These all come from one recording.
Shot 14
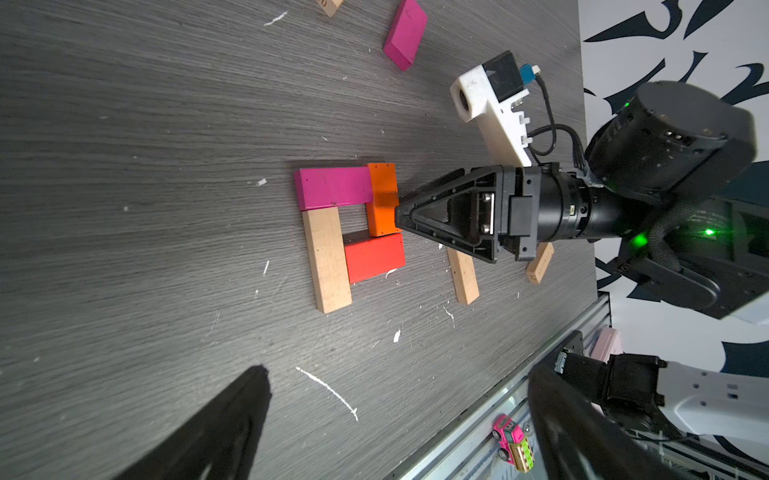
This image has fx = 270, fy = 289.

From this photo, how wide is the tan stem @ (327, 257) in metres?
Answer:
0.027
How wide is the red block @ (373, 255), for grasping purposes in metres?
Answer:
0.032
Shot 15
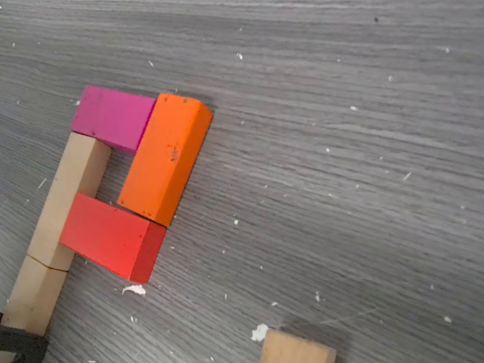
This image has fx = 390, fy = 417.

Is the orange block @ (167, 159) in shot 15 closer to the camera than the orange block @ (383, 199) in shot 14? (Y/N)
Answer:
Y.
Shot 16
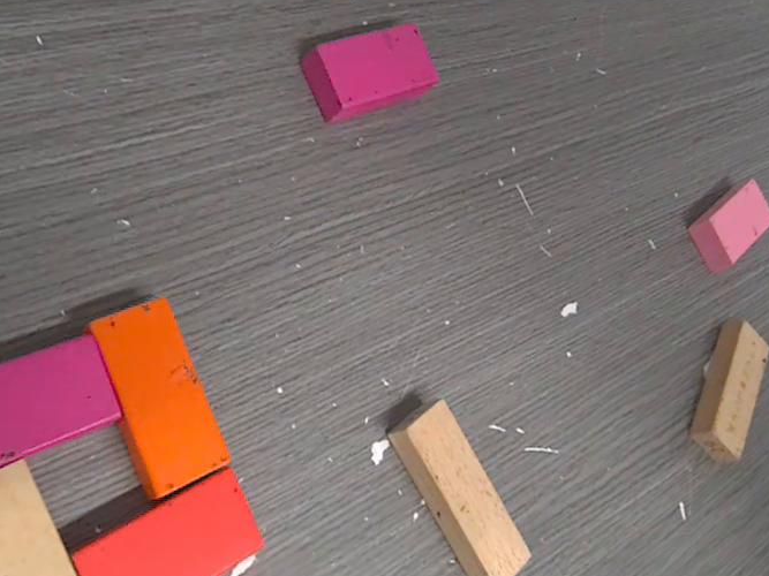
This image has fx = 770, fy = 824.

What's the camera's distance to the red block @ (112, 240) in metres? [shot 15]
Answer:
0.202
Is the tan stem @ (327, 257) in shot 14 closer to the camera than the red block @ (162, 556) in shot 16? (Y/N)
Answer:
Y.
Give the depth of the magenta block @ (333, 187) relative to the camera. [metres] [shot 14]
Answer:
0.209
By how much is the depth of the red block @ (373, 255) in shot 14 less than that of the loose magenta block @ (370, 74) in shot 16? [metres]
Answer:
0.110
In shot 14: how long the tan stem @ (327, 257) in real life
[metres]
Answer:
0.074
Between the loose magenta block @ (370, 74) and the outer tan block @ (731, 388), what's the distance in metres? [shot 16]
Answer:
0.254
